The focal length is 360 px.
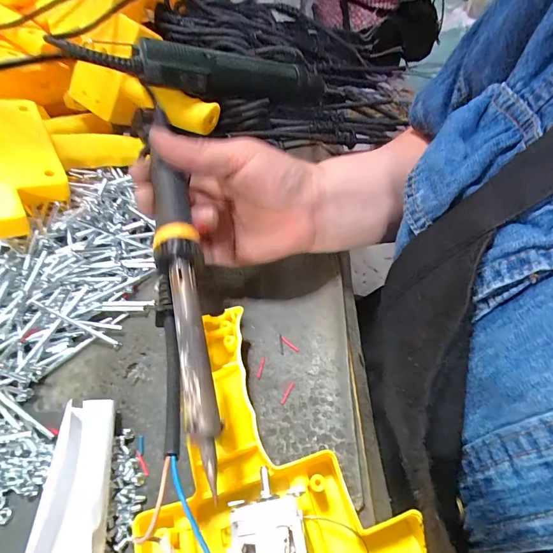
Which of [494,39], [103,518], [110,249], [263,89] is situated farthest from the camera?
[263,89]

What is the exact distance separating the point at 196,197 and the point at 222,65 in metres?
0.19

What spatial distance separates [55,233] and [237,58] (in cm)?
25.1

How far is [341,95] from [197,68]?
22.5 centimetres

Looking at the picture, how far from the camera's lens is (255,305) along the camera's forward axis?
268 mm

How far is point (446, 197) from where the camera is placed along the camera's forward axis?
176 millimetres

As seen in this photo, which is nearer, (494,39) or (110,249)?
(494,39)

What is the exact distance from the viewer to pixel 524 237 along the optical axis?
0.14 meters

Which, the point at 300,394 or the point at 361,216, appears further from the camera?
the point at 361,216

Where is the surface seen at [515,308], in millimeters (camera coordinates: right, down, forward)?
(89, 12, 133)

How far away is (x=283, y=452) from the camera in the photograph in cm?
20.3

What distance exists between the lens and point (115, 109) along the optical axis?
0.39 m

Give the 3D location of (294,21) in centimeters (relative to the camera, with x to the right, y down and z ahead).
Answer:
(2.9, -40.8, 57.1)

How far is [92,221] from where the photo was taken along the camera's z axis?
29.4cm

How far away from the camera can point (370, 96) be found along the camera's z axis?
0.56 metres

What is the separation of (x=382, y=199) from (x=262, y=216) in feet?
0.31

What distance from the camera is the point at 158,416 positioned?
0.701 ft

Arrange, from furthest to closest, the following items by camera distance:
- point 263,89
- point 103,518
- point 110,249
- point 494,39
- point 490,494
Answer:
1. point 263,89
2. point 110,249
3. point 494,39
4. point 103,518
5. point 490,494

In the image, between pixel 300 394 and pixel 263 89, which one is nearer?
pixel 300 394

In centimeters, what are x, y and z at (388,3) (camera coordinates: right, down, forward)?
(33.6, -82.0, 107.3)

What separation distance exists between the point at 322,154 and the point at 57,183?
271 mm

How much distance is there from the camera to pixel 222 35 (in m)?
0.45

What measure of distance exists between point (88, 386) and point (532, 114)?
0.952 ft
